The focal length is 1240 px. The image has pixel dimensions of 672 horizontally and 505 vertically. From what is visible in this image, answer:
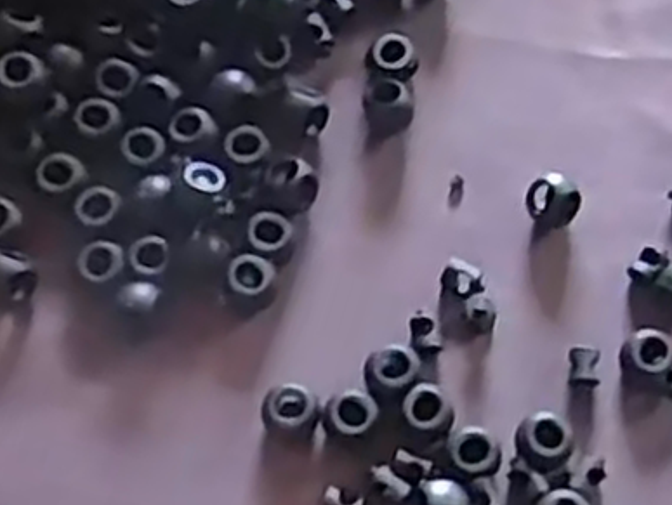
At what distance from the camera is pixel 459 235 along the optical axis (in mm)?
356

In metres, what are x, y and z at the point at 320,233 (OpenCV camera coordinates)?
(-0.004, -0.006, 0.356)

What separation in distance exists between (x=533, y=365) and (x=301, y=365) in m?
0.07

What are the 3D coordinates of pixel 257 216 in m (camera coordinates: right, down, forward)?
(-0.022, -0.010, 0.347)

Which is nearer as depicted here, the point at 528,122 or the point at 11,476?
the point at 11,476

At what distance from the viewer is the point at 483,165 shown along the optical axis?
1.188ft

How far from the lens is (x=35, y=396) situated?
341 mm

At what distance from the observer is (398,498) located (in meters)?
0.33

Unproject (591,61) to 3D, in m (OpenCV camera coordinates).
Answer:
(0.078, -0.058, 0.373)

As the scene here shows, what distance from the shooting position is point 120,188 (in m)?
0.35

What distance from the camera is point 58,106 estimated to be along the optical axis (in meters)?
0.36

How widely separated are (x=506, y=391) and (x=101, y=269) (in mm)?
116

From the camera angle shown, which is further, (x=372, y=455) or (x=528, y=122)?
(x=528, y=122)

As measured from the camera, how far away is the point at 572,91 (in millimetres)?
370

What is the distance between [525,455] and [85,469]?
0.12m

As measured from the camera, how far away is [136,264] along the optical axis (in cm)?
34.3

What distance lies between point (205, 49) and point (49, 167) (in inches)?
2.19

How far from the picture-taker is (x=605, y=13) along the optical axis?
377 mm

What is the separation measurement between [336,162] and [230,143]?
32 mm
